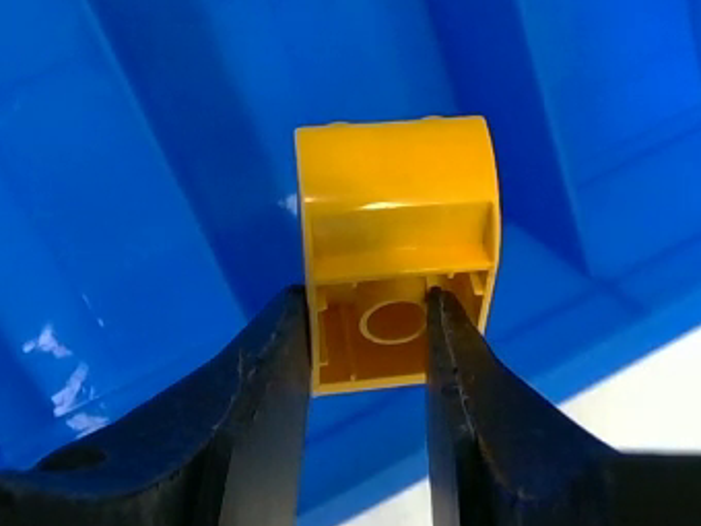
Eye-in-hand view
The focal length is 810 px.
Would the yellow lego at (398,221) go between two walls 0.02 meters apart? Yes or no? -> No
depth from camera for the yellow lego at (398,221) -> 5.0 inches
